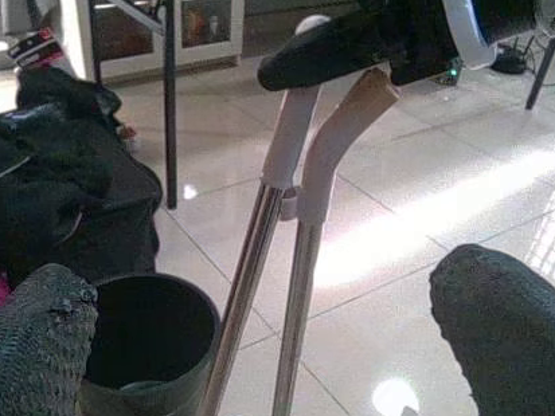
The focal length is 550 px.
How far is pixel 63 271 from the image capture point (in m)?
0.091

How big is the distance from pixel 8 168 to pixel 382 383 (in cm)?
82.1

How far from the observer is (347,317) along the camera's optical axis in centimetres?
119.8

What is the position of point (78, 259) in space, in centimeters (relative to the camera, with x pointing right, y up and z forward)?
(-39.7, -10.2, 105.8)

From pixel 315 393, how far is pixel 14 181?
2.256 ft

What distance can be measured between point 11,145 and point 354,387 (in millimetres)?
813

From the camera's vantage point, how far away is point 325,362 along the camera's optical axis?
1.090 meters

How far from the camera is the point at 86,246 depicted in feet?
3.463

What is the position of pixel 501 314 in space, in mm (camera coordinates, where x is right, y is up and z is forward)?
(34, -16, 85)

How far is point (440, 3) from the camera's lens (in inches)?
10.59

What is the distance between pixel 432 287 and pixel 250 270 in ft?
0.925

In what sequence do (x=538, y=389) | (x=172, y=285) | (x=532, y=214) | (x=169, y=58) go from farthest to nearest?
(x=532, y=214) → (x=169, y=58) → (x=172, y=285) → (x=538, y=389)

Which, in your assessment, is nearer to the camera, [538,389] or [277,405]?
[538,389]

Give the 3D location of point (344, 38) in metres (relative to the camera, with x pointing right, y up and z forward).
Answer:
(0.033, 0.086, 0.288)

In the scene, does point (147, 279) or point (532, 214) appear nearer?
point (147, 279)

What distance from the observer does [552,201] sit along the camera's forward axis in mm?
1648

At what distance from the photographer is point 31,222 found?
37.35 inches

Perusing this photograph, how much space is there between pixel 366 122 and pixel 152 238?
95.6 cm

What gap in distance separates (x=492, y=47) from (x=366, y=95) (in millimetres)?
77

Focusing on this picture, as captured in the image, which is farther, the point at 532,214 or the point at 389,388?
the point at 532,214

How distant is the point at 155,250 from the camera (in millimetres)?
1268

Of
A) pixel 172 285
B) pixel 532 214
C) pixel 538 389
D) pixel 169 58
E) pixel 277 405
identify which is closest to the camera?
pixel 538 389

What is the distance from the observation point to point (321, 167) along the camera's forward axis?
1.187 ft
